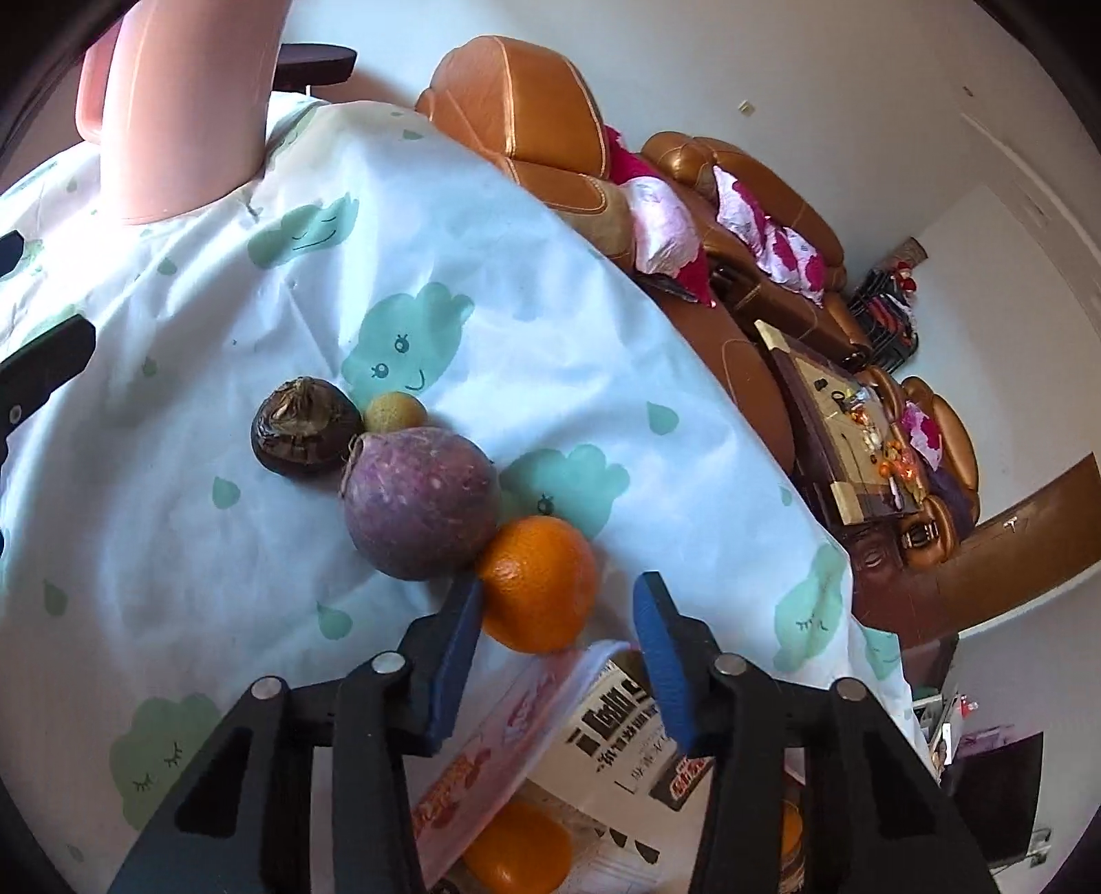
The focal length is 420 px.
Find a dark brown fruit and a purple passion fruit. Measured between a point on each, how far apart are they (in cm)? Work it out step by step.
Dark brown fruit: pixel (302, 435), depth ≈ 12.4 cm
Purple passion fruit: pixel (420, 503), depth ≈ 11.1 cm
Gap across the image ≈ 5.3 cm
Depth gap = 12.4 − 11.1 = 1.3 cm
Straight-line distance = √(gap across the image² + depth gap²) = √(5.3² + 1.3²) = 5.5 cm
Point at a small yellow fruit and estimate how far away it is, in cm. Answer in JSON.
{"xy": [395, 413], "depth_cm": 14.6}
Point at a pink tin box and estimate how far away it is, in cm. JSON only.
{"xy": [495, 750], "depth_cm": 10.4}
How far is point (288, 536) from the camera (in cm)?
12.6
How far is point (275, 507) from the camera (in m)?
0.128
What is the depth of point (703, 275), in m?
1.181
